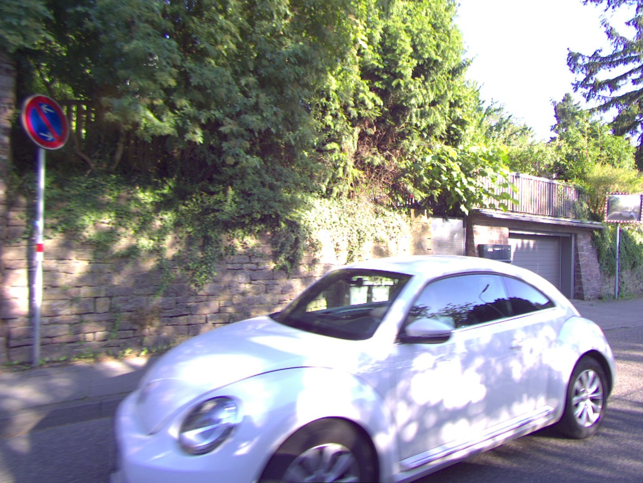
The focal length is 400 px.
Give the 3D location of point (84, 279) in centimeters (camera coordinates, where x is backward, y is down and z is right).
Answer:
(-526, 47, -305)

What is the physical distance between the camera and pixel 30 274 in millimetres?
4998

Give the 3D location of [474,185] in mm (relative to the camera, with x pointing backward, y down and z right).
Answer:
(-8871, -1232, 3497)

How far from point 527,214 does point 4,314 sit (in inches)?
431

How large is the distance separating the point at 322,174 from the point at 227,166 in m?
2.07

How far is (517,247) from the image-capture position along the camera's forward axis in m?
11.4

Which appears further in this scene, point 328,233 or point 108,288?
point 328,233

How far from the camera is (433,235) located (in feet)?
30.2

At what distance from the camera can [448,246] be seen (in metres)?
9.49

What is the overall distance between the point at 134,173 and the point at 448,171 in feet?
19.7

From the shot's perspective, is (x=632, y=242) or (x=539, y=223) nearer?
(x=539, y=223)

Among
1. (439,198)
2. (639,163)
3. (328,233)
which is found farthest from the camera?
(639,163)

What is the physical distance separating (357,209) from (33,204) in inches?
198

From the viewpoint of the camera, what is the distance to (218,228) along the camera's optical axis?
622cm

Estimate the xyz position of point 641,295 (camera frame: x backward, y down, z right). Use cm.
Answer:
(-1292, 175, 1091)

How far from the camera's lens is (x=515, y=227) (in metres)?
10.8

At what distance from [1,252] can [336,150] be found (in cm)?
509

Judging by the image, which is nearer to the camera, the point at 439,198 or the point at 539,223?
the point at 439,198

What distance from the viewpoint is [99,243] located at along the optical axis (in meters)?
5.42

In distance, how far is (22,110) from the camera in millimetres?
4611

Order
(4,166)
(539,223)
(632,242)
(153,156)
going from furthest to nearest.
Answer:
(632,242) → (539,223) → (153,156) → (4,166)

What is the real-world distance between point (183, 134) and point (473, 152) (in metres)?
5.74

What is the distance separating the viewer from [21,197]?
16.7 ft
